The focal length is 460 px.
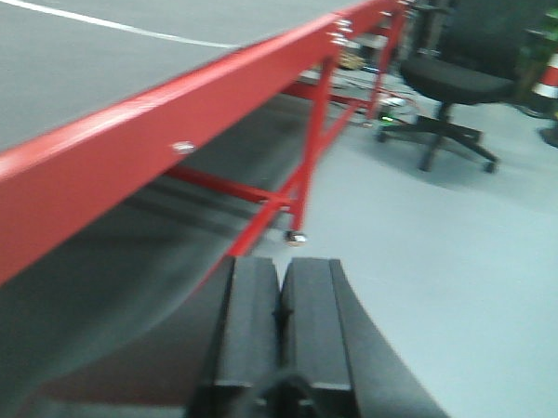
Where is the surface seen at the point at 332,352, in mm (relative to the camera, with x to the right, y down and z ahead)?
(10, 27, 86)

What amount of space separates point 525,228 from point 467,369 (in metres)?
0.956

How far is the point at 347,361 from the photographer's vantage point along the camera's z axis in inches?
3.31

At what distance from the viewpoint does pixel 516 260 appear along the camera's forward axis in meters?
1.791

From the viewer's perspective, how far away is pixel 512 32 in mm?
2361

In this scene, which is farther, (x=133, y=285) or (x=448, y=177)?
(x=448, y=177)

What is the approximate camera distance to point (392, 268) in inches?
64.40

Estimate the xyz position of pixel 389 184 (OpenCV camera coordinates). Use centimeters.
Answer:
(52.5, -11.8, 219.4)

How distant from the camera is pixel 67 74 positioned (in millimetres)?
537

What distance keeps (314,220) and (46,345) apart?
3.358 ft

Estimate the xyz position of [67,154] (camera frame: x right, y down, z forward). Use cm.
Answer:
(-18.4, -4.7, 39.7)

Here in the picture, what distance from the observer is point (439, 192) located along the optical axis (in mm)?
2176

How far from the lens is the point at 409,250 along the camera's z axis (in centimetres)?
174.5

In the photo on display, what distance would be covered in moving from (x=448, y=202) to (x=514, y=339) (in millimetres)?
804

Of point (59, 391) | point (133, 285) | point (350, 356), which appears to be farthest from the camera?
point (133, 285)

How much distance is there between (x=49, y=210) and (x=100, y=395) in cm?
38.2

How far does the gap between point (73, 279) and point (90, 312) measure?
15.4 cm

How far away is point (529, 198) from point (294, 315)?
2462mm

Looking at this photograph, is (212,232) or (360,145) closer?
(212,232)

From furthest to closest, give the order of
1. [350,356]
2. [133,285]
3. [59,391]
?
1. [133,285]
2. [350,356]
3. [59,391]

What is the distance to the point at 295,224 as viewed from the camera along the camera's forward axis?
5.475ft

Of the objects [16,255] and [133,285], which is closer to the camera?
[16,255]

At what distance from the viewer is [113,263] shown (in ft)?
4.849
